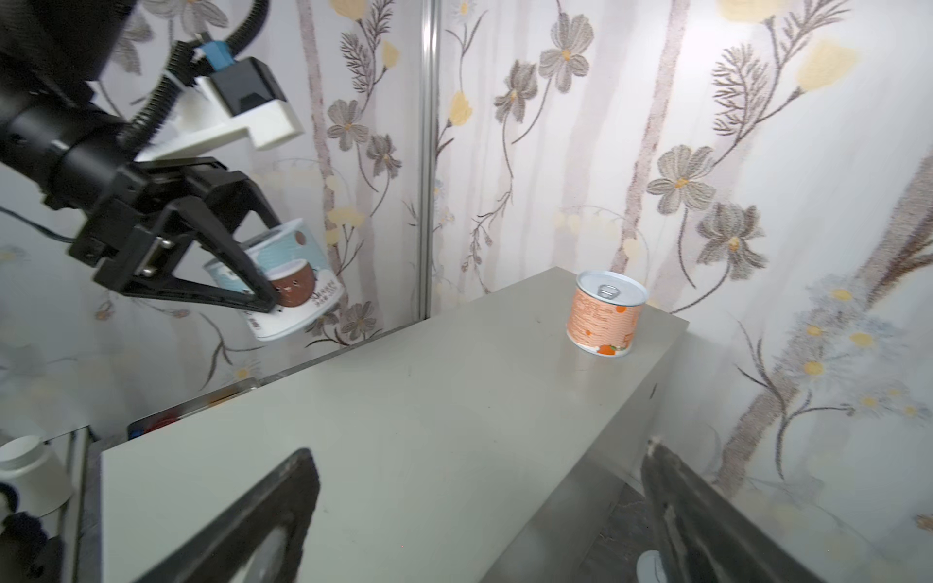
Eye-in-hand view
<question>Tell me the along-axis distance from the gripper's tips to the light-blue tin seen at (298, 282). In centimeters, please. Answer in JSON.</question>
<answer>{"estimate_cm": 16.0}</answer>
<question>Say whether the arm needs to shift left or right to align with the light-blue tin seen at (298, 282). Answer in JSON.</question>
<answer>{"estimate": "left"}</answer>
